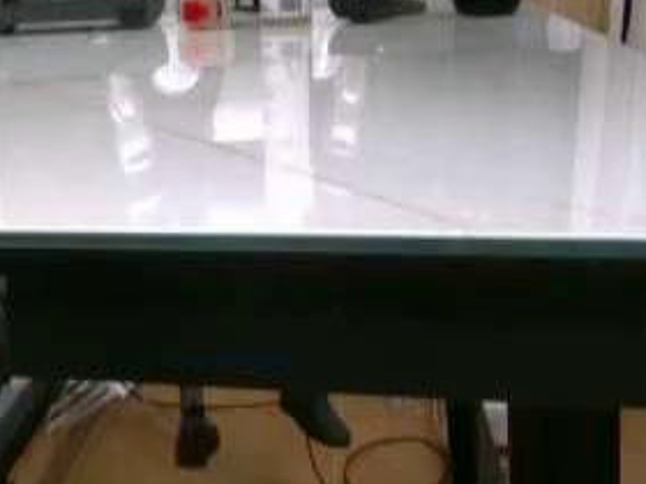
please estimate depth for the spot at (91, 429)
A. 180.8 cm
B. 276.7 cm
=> A
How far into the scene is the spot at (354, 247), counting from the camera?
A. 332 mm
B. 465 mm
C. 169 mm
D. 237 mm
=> D
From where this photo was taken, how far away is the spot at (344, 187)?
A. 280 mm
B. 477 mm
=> A
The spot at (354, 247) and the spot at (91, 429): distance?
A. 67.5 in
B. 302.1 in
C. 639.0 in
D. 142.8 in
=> A
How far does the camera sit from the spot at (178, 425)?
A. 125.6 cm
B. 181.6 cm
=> B
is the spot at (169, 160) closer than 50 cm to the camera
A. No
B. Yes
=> B
